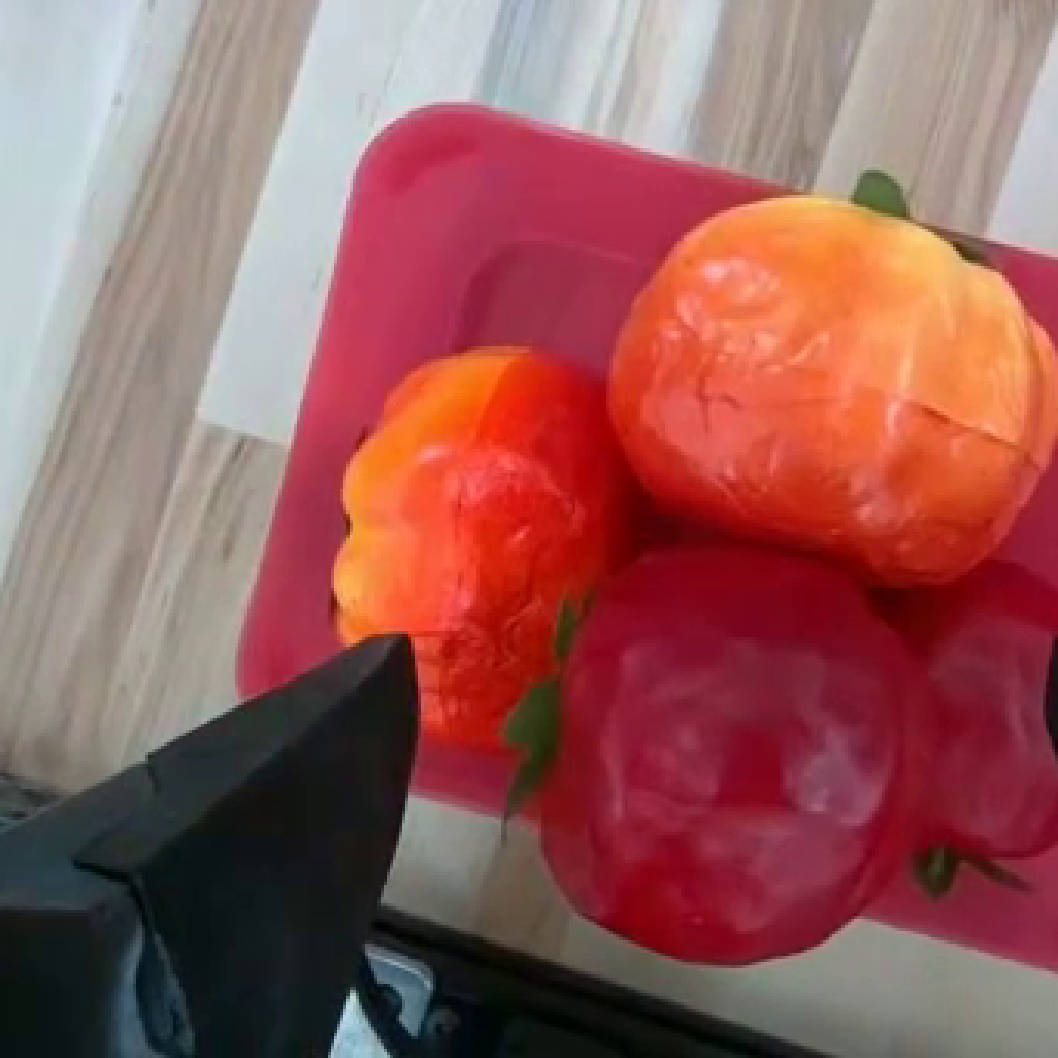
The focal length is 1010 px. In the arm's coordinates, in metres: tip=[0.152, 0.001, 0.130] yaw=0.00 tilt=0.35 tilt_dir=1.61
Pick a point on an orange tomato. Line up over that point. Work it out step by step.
Orange tomato: pixel (836, 388)
Spot straight below the gripper: (718, 649)
Error right in the image ~ 0.020 m
Error up in the image ~ 0.038 m
Image right, in the arm's axes = (cos(yaw), sin(yaw)) = (cos(0.00), sin(0.00)) = (1.000, 0.000)
Image up, in the arm's axes = (-sin(yaw), cos(yaw)) = (0.000, 1.000)
Move = error right * image right + error up * image up = 0.020 * (1.000, 0.000) + 0.038 * (0.000, 1.000) = (0.020, 0.038) m
Target = tip + move = (0.152, 0.001) + (0.020, 0.038) = (0.172, 0.039) m
Length of the move = sqrt(0.020**2 + 0.038**2) = 0.043 m
Already lined up (within 0.02 m)? 0.043 >= 0.02, so no
